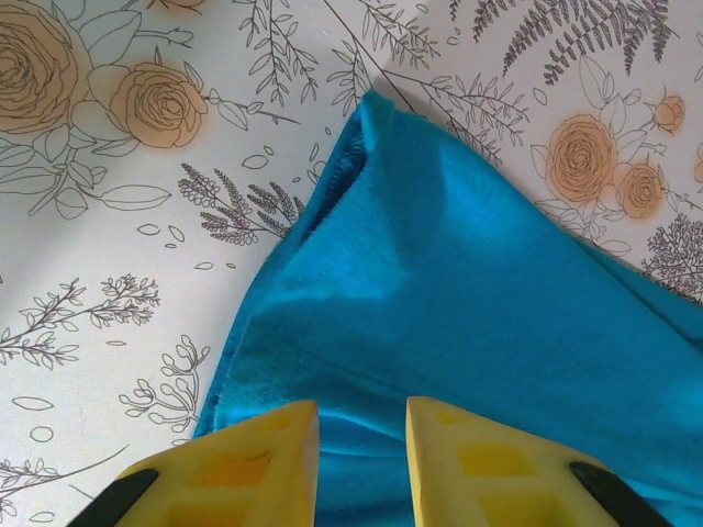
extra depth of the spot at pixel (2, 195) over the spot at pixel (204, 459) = 5.9 cm
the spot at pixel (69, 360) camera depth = 14.1 cm
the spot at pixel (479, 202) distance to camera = 16.1 cm
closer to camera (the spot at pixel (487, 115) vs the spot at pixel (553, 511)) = the spot at pixel (553, 511)
